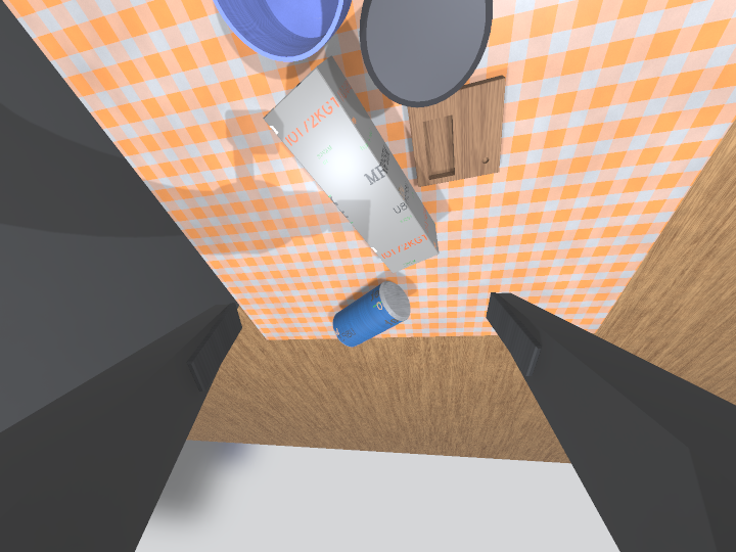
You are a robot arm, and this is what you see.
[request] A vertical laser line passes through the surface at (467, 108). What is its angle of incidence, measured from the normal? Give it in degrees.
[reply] 0
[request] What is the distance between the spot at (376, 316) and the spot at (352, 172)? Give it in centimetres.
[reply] 21.5
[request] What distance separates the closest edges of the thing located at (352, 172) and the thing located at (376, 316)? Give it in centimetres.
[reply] 6.1
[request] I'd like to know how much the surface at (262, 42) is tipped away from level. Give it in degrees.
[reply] 87
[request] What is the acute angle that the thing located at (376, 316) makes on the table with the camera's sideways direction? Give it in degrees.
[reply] 48
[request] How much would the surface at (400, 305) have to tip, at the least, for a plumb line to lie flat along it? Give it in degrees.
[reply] 0
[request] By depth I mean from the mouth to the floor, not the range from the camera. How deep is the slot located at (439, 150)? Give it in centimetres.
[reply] 1.1
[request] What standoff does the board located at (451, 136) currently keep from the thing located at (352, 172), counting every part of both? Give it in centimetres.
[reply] 0.8
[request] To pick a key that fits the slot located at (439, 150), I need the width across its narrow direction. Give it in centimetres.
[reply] 2.7
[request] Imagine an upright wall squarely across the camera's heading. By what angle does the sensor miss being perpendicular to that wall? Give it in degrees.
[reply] 45
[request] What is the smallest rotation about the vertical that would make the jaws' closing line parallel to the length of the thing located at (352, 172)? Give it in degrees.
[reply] 56
